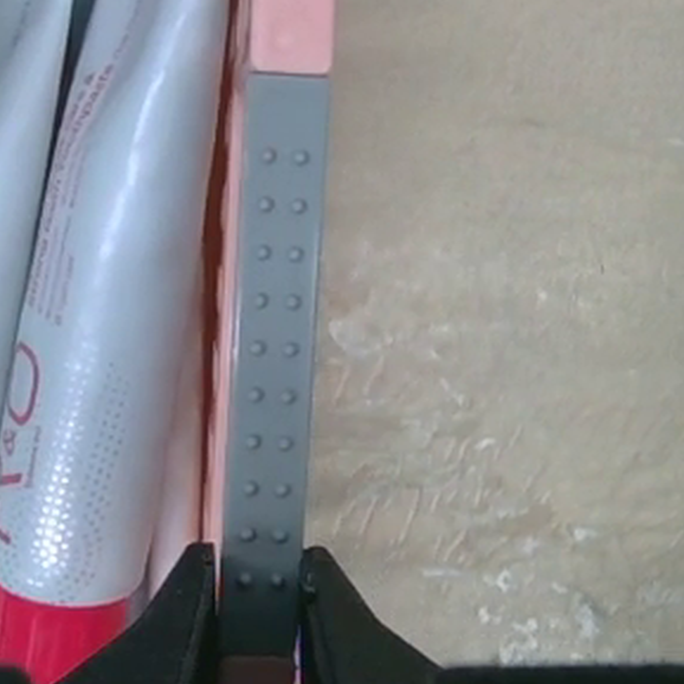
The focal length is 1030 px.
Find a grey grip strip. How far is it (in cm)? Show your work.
Position in the image: (282, 199)
Edges: (256, 653), (289, 77)
Size in the image = √((289 − 256)² + (653 − 77)²) = 577 px
Physical size ≈ 7.5 cm
Depth = focal length × physical size ÷ size in the image = 1030 × 7.5 ÷ 577 = 13.4 cm
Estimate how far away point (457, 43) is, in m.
0.218
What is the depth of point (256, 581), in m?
0.134
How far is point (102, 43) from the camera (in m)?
0.178
